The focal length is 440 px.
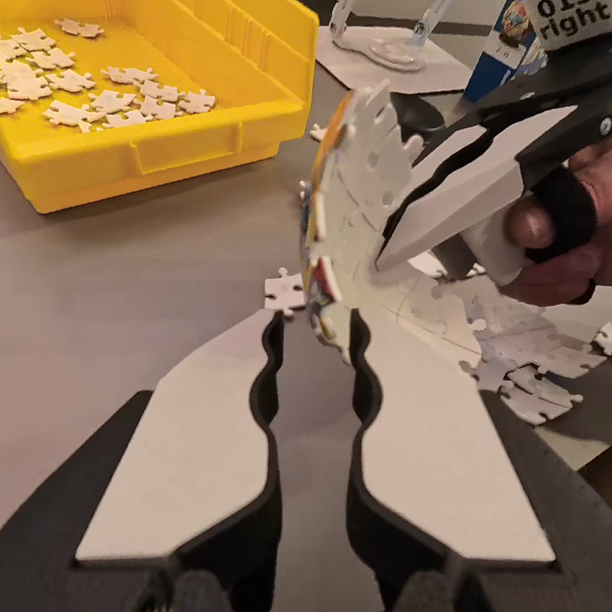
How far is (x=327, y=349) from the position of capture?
0.260 metres

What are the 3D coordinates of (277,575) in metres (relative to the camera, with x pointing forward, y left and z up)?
(0.175, 0.012, -0.116)

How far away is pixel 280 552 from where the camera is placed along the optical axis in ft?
0.596

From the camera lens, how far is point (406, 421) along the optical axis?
0.272 feet

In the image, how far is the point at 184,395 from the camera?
9.1 centimetres

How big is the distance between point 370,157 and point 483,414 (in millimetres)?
101

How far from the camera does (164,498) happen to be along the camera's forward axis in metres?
0.068

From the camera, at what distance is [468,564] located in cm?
5.8

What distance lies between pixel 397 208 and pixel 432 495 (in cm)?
13.7

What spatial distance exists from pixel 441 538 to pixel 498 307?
0.924 ft

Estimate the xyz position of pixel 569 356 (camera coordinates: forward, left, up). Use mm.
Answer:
(289, -178, -36)

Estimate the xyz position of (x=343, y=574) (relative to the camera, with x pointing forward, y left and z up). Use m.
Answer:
(0.180, -0.016, -0.119)

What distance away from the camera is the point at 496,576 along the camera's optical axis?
5.6 centimetres

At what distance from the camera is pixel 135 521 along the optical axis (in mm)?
65

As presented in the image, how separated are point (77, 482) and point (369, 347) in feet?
0.223

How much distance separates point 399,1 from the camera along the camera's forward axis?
30.16 inches

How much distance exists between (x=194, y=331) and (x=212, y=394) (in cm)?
16.6
